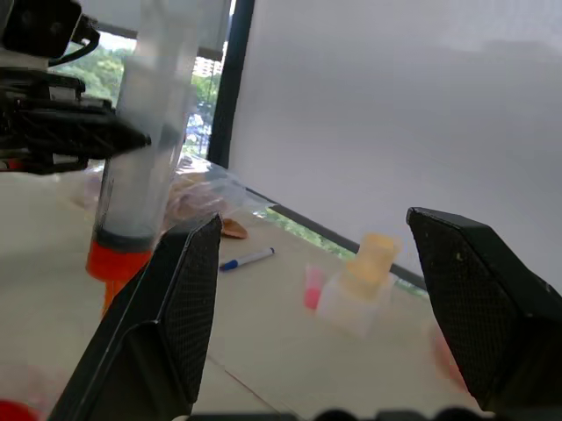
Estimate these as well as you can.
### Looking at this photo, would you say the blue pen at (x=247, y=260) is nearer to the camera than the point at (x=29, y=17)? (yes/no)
no

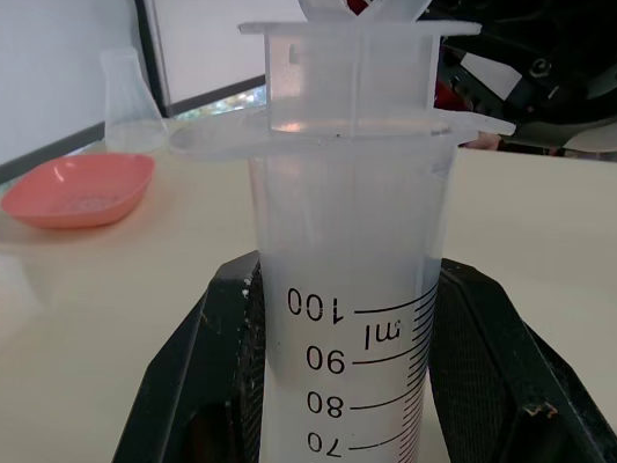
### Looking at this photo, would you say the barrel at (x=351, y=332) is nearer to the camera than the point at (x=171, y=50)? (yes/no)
yes

